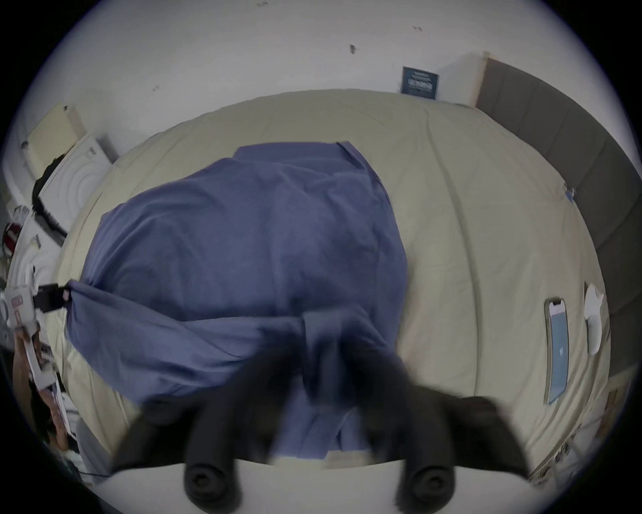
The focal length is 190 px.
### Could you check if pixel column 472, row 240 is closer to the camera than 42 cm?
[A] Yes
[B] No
A

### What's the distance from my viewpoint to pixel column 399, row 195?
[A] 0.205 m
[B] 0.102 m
A

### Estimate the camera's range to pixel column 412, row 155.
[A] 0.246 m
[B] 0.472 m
A

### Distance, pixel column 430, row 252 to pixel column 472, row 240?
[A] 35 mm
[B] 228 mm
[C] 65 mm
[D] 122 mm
C

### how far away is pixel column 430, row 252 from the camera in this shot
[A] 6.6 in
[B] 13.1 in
A

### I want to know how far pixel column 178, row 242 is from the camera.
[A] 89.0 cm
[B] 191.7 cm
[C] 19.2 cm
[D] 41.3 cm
C

